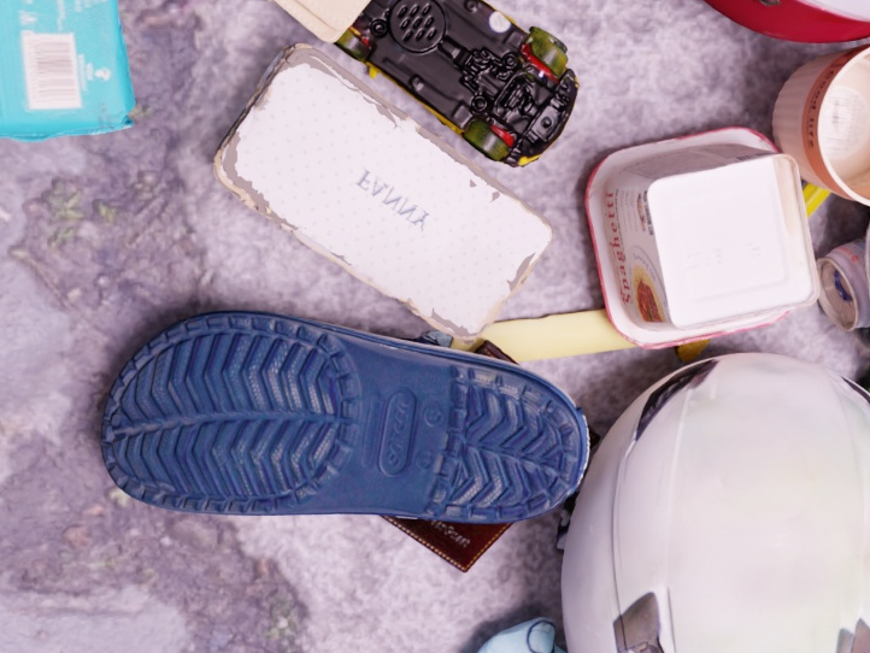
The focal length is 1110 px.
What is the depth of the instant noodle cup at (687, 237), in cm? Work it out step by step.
Edge pixels: (595, 257), (807, 216)
True size: about 11.6 cm
Apparent size = sqrt((807 - 595)^2 + (257 - 216)^2) = 216 px
Distance from the camera = focal length * true size / apparent size = 1110 * 11.6 / 216 = 59.6 cm
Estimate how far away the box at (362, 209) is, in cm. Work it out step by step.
Edge pixels: (249, 102), (511, 295)
True size: about 17.3 cm
Apparent size = sqrt((511 - 249)^2 + (295 - 102)^2) = 325 px
Distance from the camera = focal length * true size / apparent size = 1110 * 17.3 / 325 = 59.1 cm
